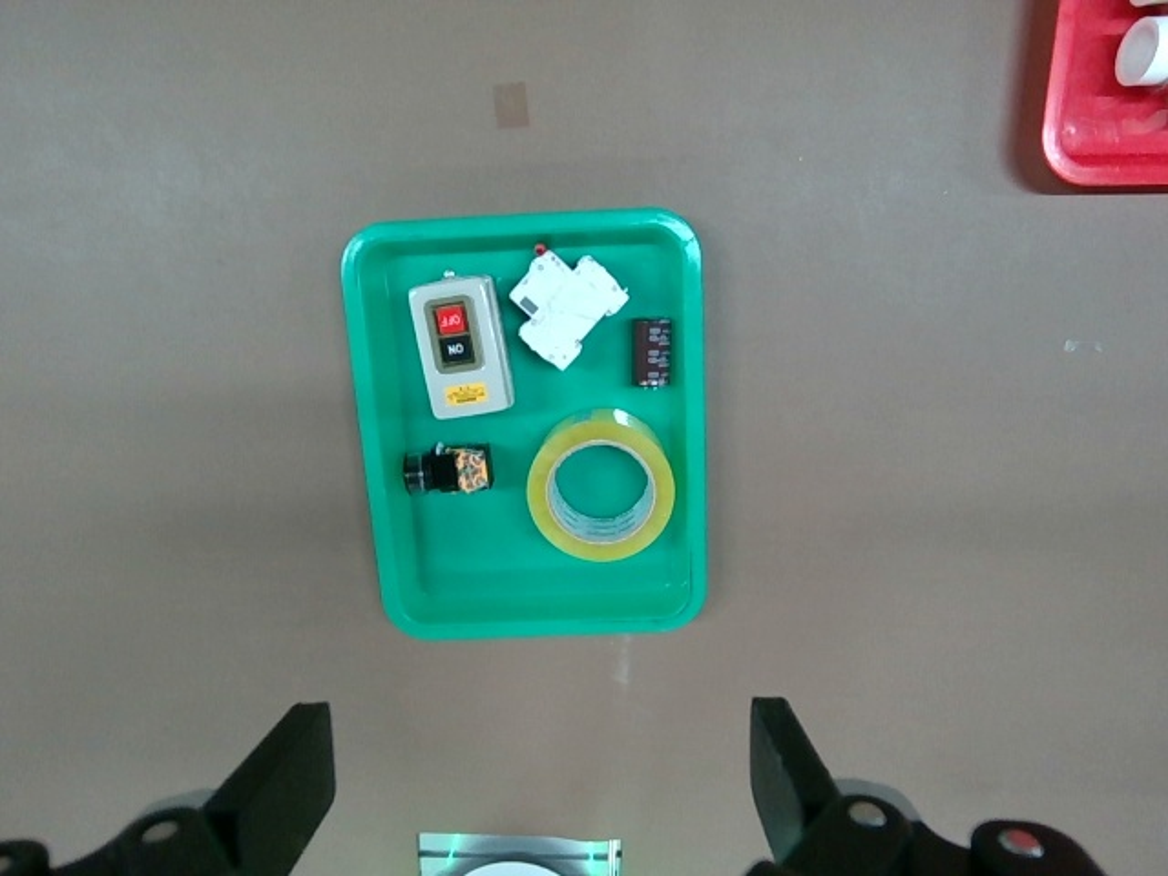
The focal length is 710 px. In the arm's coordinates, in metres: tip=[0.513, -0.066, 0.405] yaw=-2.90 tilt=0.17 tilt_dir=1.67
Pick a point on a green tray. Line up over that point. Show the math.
Green tray: at (393, 546)
Going straight down, the gripper lands at: (588, 390)
Error right in the picture ≈ -0.158 m
Error up in the picture ≈ -0.119 m
Picture right, in the arm's axes = (cos(yaw), sin(yaw)) = (cos(-2.90), sin(-2.90)) = (-0.971, -0.239)
Picture up, in the arm's axes = (-sin(yaw), cos(yaw)) = (0.239, -0.971)
Move = error right × picture right + error up × picture up = -0.158 × (-0.971, -0.239) + (-0.119) × (0.239, -0.971) = (0.125, 0.153) m
Target = tip + move = (0.513, -0.066) + (0.125, 0.153) = (0.638, 0.087) m
Distance to move = √(0.125² + 0.153²) = 0.198 m
Lined up before the move (within 0.02 m)? 0.198 ≥ 0.02, so no
